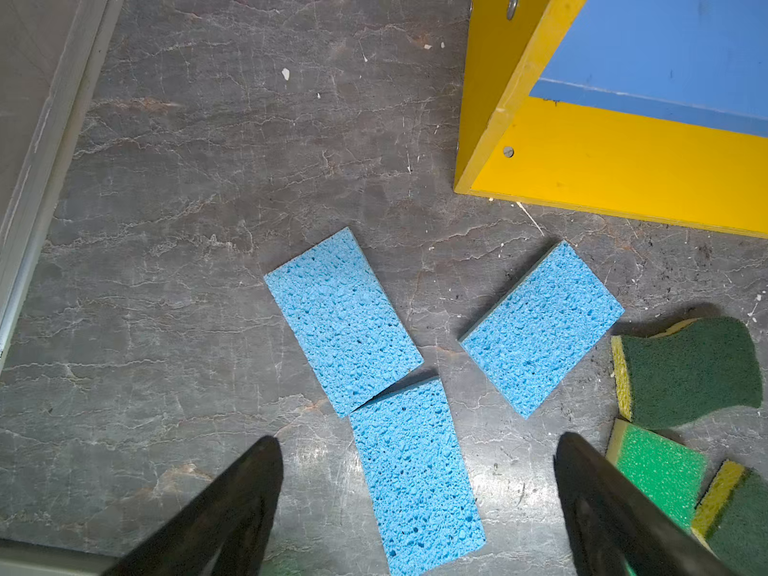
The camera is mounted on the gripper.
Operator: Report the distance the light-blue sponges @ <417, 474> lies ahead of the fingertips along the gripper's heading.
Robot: 0.09 meters
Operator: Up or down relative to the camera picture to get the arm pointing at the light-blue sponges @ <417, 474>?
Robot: down
